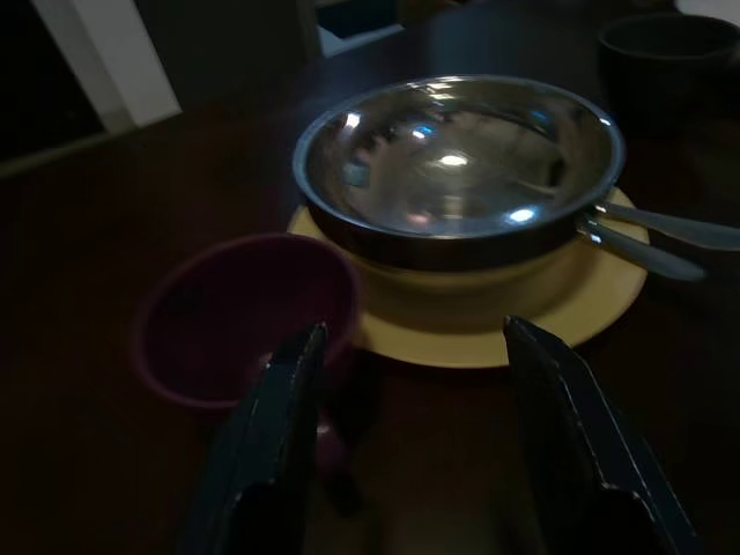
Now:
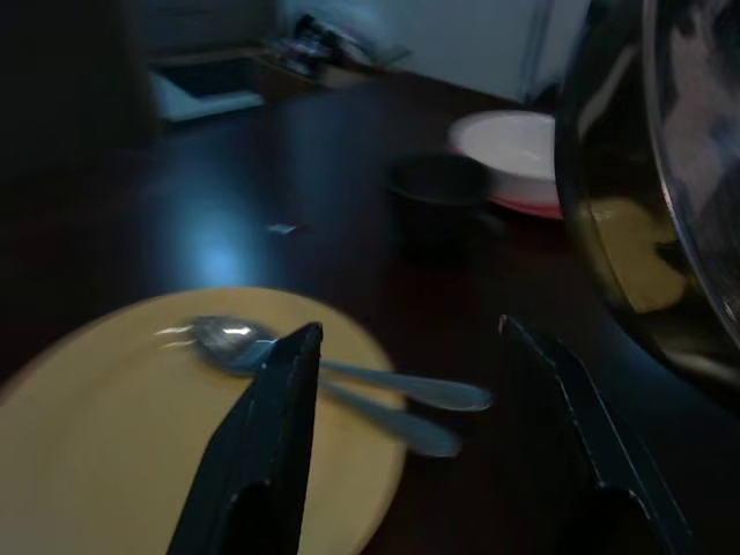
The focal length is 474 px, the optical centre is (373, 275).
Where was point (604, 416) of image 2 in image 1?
on the gripper
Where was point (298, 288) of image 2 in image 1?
hidden
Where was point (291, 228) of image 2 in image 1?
hidden
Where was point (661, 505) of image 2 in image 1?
on the gripper
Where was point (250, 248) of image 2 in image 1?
hidden
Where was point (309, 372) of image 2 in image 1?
on the gripper
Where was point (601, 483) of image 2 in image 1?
on the gripper
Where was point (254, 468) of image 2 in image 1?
on the gripper
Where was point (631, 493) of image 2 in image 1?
on the gripper
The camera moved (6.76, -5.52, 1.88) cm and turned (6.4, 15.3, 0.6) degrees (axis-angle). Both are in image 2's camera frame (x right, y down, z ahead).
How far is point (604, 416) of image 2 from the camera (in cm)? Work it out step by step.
Same point in image 1: it moves with the camera, so can't triangulate
Estimated depth ≈ 7.3 cm
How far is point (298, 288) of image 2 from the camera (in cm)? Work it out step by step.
Same point in image 1: hidden, so can't triangulate
Estimated depth ≈ 36.9 cm
